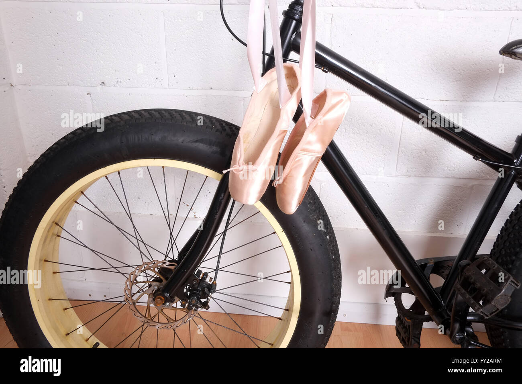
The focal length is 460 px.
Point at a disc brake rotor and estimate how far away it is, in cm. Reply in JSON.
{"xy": [145, 293], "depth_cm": 92.1}
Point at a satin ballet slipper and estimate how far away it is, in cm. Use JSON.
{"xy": [262, 136], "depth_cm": 77.5}
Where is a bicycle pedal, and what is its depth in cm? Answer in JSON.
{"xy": [408, 331], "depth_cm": 95.5}
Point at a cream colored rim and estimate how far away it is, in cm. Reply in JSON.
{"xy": [56, 288], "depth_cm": 102.6}
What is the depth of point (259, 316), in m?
1.28
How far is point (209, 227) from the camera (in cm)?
83.8
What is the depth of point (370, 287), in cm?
123.9
